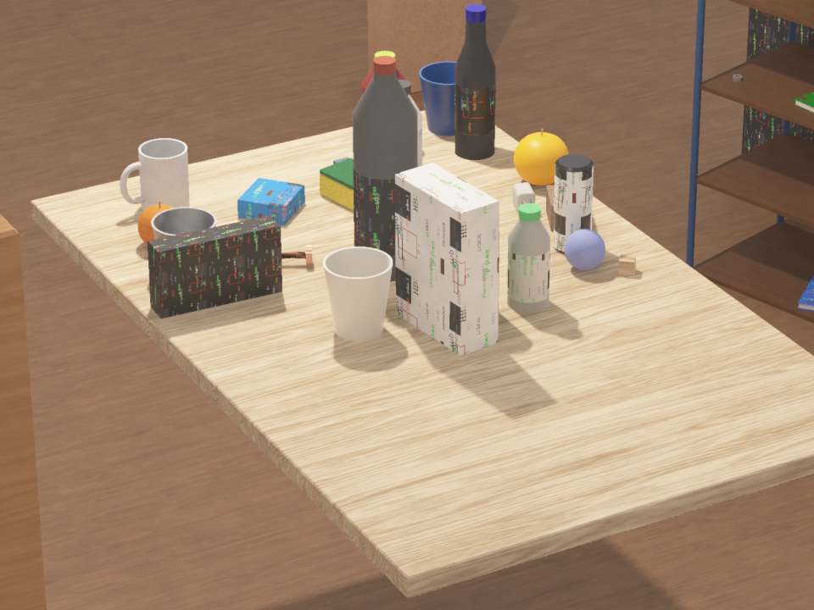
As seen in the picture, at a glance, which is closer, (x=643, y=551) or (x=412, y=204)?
(x=412, y=204)

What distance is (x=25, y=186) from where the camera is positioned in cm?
609.9

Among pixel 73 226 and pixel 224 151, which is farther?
pixel 224 151

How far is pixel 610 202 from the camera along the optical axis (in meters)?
6.027

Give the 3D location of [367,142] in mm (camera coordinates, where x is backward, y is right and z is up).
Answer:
(-4038, -53, 218)

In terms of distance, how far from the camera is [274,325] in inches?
158.20

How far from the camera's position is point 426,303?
156.42 inches

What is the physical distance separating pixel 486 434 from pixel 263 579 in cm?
113.8

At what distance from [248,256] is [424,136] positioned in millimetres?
578

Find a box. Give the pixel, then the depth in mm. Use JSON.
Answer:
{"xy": [271, 200], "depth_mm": 4289}

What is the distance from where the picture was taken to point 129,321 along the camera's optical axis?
5.589 metres

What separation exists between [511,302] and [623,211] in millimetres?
1966

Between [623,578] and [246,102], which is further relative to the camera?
[246,102]

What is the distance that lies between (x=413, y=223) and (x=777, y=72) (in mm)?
1835

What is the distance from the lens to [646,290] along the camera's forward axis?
4.105 metres

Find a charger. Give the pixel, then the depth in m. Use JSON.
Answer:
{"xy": [522, 194], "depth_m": 4.294}

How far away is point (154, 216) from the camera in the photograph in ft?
13.555

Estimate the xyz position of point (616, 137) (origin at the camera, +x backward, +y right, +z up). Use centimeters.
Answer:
(-629.7, 43.9, 35.0)

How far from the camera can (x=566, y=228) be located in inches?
164.45
